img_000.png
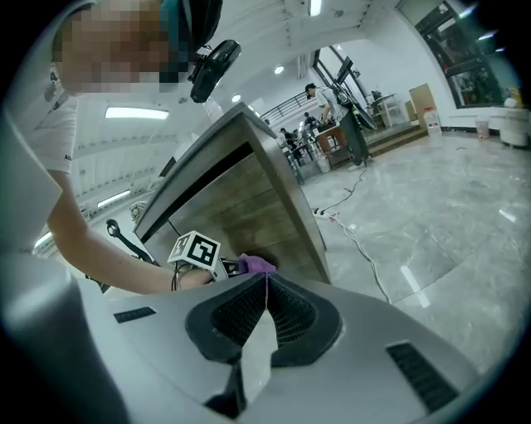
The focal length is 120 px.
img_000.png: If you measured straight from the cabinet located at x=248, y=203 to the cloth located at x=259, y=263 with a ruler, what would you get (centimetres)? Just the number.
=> 15.6
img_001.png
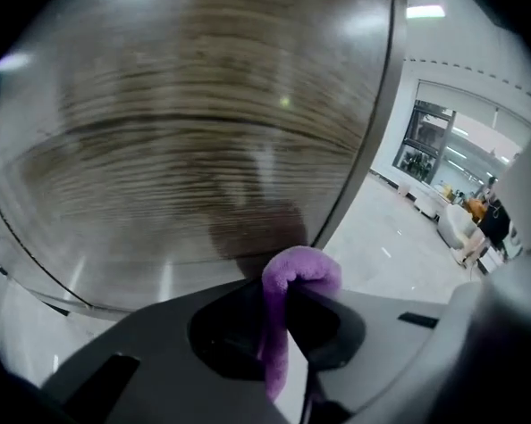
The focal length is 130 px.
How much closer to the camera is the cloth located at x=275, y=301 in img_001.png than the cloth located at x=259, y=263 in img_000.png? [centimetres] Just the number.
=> 22.1
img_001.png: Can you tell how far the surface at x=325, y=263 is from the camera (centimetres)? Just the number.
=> 8.4
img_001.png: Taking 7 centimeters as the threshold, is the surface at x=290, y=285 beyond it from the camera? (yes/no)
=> yes
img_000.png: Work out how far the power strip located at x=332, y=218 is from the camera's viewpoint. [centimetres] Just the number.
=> 100.6
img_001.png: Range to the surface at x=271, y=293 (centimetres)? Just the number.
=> 8.4
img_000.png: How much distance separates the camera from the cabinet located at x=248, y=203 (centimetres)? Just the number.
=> 26.8
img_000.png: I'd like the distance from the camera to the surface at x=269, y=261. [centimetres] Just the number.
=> 32.8
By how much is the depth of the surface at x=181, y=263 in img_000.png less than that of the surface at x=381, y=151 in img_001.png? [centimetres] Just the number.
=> 222.3
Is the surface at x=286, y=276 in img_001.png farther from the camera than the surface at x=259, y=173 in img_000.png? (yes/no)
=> no
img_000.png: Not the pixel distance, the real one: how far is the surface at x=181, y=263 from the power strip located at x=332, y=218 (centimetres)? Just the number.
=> 108.9
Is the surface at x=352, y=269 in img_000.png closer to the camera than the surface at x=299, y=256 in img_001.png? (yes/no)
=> no
